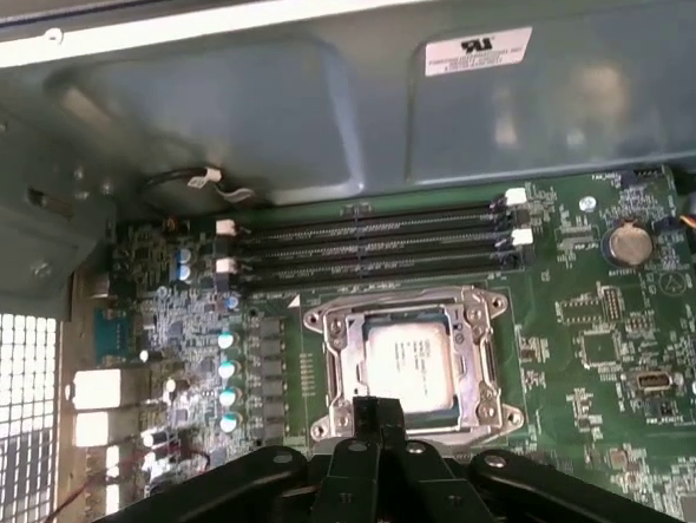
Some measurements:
The spot at pixel <582, 358> closer than the spot at pixel <249, 117>? -> No
What is the direct line distance between the spot at pixel <585, 291> and the spot at pixel <367, 281>? A rough figure will do. Tell me briefly. -> It's about 108 mm.
Tell me the distance from the viewpoint to the spot at pixel <585, 291>. A rough figure will do. Tell me briefly. -> About 231 mm.
